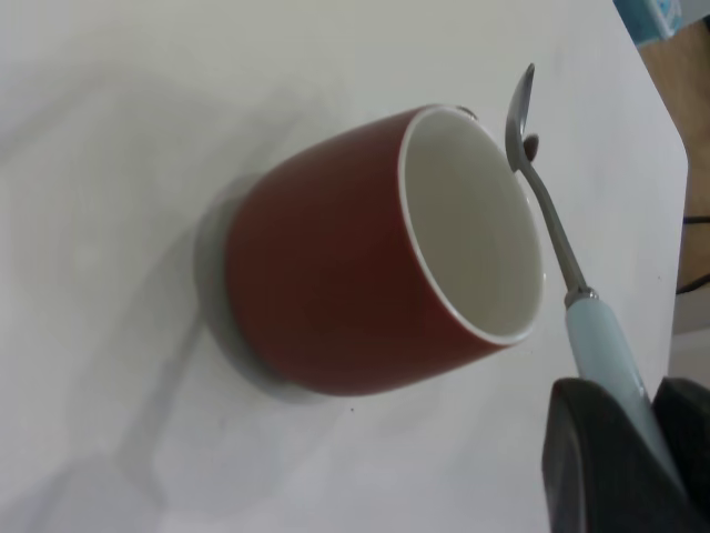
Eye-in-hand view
[INFO] lens-to-spot at pixel x=617, y=72 distance (centimetres): 65.1
[INFO] viewer distance to the spot at pixel x=59, y=121 (centimetres): 21.9
[INFO] sensor-to-spot at pixel x=261, y=475 distance (centimetres): 23.9
[INFO] distance the spot at pixel x=300, y=199 to the spot at pixel x=59, y=121 (centimetres): 8.1
[INFO] the spot at pixel x=79, y=228 depth (centimetres): 21.4
[INFO] 3D dist the spot at pixel x=261, y=475 to the spot at pixel x=515, y=401 (centimetres): 17.8
[INFO] camera proximity the spot at pixel x=515, y=401 vs the spot at pixel x=194, y=107: spot at pixel x=194, y=107
[INFO] the spot at pixel x=300, y=199 camera depth (centimetres): 21.9
